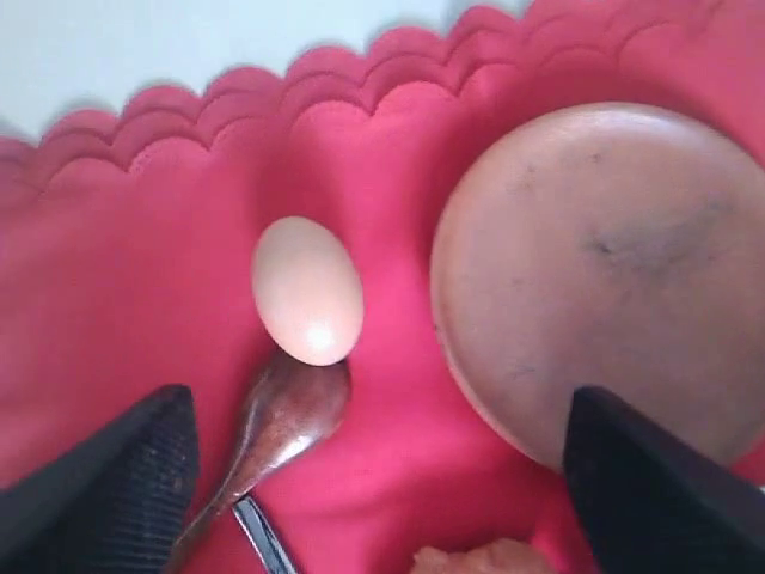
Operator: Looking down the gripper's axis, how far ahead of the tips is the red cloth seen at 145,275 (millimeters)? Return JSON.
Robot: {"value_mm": 136}
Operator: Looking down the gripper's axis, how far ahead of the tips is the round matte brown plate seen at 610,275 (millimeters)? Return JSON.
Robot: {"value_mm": 123}
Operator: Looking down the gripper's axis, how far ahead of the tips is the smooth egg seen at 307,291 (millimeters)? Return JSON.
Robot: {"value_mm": 96}
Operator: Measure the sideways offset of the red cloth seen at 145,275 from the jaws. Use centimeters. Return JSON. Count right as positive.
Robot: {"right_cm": -10.0}
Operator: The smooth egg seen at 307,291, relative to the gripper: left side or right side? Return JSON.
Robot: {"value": "left"}
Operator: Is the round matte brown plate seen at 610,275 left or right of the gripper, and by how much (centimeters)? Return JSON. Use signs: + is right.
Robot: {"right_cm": 9.4}
